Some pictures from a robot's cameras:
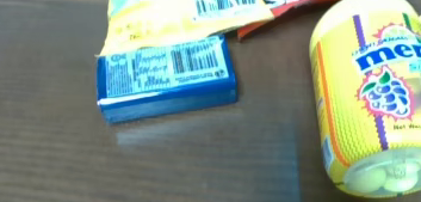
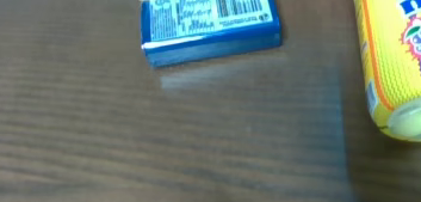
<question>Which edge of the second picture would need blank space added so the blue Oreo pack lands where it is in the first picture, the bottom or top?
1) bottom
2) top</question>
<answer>2</answer>
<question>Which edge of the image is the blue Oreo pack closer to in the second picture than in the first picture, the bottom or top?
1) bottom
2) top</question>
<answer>2</answer>
